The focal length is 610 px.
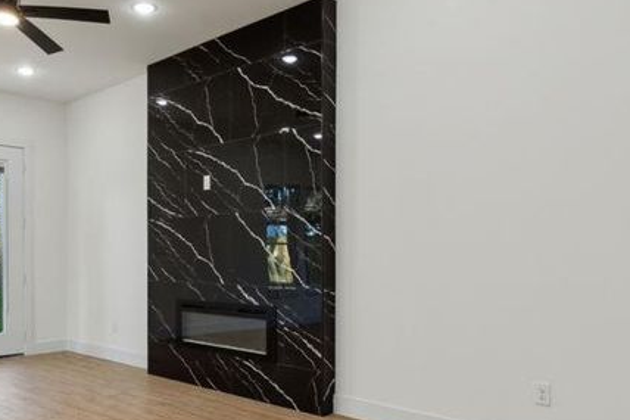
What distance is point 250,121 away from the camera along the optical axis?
194 inches

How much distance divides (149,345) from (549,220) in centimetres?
378

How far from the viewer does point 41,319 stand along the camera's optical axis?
6.67 m

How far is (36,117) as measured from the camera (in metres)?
6.81

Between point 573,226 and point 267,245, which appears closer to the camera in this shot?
point 573,226

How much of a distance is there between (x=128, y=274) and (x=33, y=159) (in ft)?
6.22

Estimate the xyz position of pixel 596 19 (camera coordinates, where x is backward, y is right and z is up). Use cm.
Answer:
(-352, 141, 96)

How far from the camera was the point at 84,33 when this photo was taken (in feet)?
16.2

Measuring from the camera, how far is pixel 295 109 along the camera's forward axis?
4.61m

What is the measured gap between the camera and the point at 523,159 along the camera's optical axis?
12.1 feet

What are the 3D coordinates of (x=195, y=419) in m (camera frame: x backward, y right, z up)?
(-4.10, -0.85, -1.46)

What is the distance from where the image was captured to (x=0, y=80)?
19.9ft

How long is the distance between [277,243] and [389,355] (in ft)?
3.93

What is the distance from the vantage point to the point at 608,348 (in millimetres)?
3347

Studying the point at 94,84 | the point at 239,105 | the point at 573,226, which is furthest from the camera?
the point at 94,84

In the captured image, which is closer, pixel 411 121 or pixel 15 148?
pixel 411 121

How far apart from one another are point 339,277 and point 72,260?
395 cm

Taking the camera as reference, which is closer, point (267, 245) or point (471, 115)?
point (471, 115)

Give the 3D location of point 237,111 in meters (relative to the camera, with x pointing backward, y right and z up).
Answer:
(-5.03, -0.66, 0.80)

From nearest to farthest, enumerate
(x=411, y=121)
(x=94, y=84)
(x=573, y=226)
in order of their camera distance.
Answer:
1. (x=573, y=226)
2. (x=411, y=121)
3. (x=94, y=84)

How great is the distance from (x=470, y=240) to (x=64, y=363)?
14.4 feet

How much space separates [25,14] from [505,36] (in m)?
2.84

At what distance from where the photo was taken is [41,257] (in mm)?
6737
